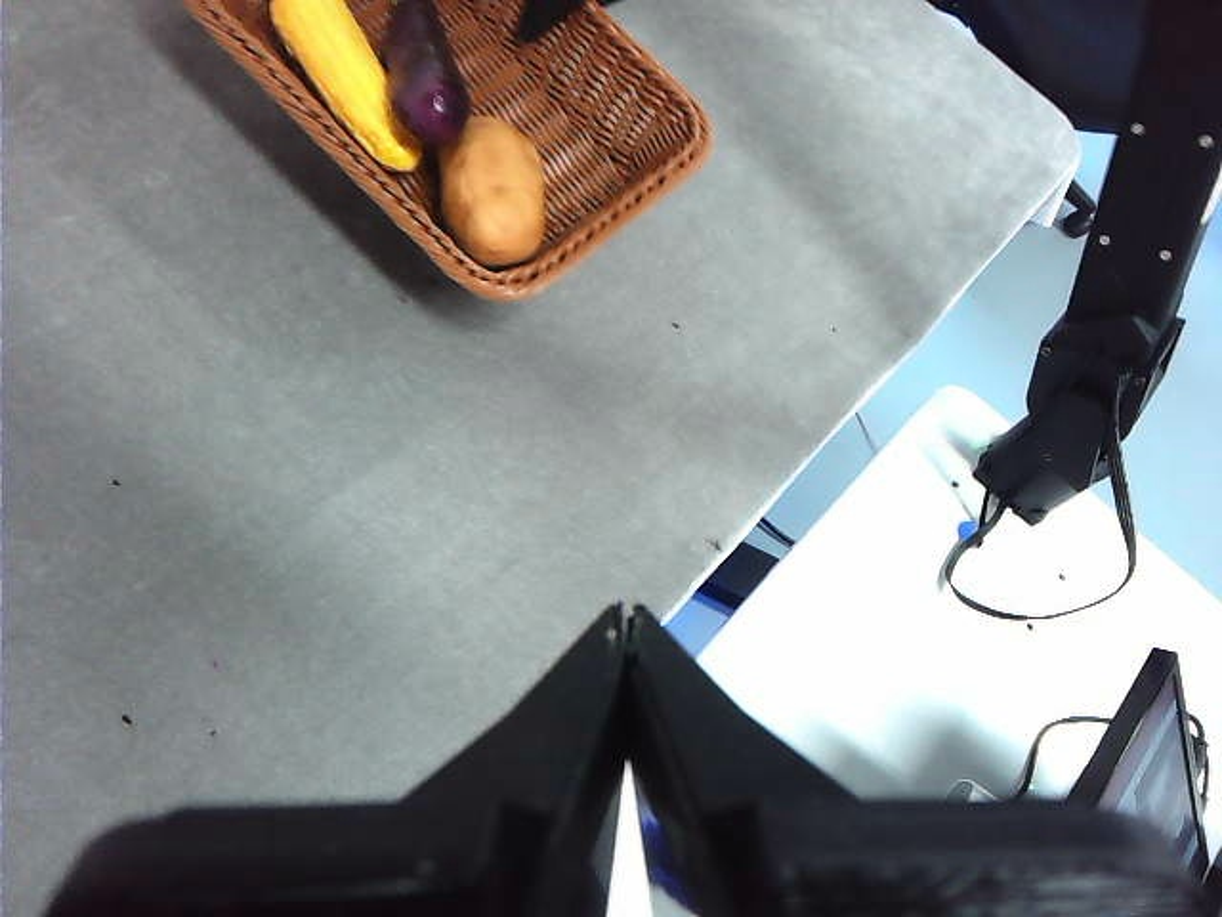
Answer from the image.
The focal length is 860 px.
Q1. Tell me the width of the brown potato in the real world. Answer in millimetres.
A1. 62 mm

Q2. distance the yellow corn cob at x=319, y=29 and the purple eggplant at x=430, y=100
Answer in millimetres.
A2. 77 mm

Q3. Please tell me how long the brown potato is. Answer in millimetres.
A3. 94 mm

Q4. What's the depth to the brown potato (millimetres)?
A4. 518 mm

